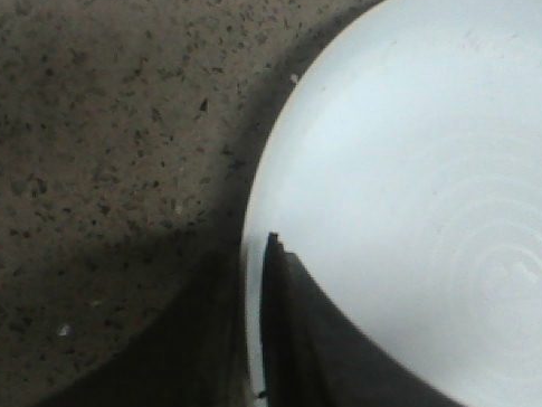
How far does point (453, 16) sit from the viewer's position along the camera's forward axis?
17.4 centimetres

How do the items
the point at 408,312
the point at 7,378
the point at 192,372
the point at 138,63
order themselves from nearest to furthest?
1. the point at 192,372
2. the point at 7,378
3. the point at 138,63
4. the point at 408,312

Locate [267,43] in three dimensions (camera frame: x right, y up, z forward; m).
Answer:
(-0.001, 0.046, 0.155)

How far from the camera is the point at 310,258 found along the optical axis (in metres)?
0.153

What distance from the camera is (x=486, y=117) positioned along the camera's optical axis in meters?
0.179

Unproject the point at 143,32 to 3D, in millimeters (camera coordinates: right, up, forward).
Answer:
(-34, 45, 143)

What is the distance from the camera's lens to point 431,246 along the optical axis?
0.168m

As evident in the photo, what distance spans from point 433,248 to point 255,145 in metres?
0.063

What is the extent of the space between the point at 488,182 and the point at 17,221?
13.8cm

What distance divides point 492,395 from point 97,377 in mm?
136

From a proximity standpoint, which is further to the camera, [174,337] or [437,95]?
[437,95]

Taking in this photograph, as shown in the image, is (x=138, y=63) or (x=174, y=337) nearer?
(x=174, y=337)

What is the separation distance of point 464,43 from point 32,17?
13.0 cm

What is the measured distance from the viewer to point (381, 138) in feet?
0.543

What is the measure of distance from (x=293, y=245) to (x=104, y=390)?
0.289 ft

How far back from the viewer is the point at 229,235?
14.5 centimetres

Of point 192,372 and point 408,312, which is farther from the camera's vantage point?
point 408,312

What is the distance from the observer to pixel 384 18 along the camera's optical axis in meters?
0.165

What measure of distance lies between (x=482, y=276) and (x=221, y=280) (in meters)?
0.099

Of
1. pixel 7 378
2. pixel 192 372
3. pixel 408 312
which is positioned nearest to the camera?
pixel 192 372

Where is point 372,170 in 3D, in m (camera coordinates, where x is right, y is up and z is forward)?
(0.030, 0.010, 0.164)

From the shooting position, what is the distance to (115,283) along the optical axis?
132 millimetres

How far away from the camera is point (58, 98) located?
13.3cm
